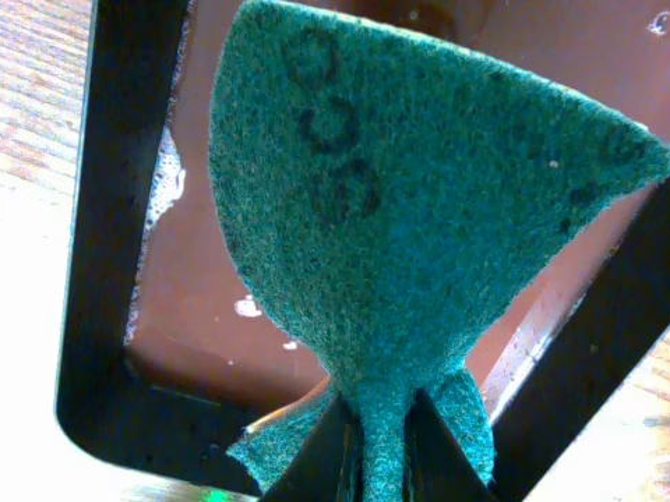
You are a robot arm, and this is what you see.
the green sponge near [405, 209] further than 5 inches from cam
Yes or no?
no
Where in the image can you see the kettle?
kettle not visible
